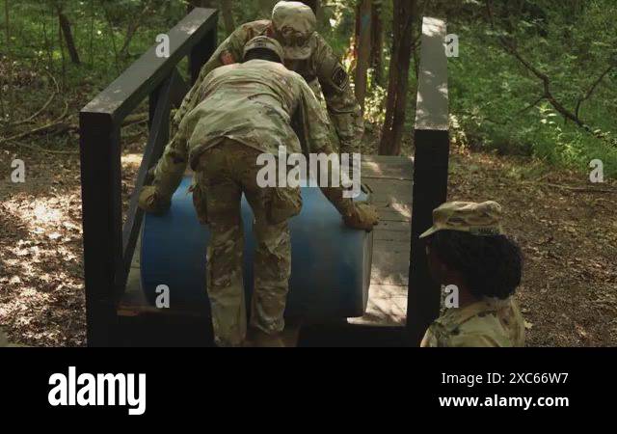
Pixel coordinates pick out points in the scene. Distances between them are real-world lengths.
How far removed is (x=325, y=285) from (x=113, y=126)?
3.73 ft

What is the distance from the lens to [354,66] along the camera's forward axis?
1109 centimetres

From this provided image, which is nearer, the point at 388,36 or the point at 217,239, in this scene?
the point at 217,239

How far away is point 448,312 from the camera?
8.58 feet

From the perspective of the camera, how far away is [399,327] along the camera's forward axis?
417 centimetres

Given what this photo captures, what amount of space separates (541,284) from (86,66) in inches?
273

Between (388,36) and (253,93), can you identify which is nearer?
(253,93)

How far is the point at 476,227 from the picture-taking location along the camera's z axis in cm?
263

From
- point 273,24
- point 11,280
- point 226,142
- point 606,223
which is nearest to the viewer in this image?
point 226,142

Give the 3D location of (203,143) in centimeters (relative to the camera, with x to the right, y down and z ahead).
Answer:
(-40, -28, 351)

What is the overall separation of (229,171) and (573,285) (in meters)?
3.77

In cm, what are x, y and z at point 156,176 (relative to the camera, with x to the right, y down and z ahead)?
(-66, -17, 397)

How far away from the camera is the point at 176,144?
3.85 meters

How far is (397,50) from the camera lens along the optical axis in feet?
26.7

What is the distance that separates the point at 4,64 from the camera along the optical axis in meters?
10.8

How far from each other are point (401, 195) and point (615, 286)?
1737 mm

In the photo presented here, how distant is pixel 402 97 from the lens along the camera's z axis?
825 cm

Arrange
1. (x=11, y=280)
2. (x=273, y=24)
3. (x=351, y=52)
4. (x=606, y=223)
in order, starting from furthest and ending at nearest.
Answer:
(x=351, y=52) → (x=606, y=223) → (x=11, y=280) → (x=273, y=24)

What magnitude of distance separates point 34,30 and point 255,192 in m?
9.68

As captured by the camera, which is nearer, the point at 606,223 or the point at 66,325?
the point at 66,325

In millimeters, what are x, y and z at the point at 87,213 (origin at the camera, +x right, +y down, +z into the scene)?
(-940, -14, 3863)

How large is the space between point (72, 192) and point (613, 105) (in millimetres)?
6822

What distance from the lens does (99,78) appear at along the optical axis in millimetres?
10883
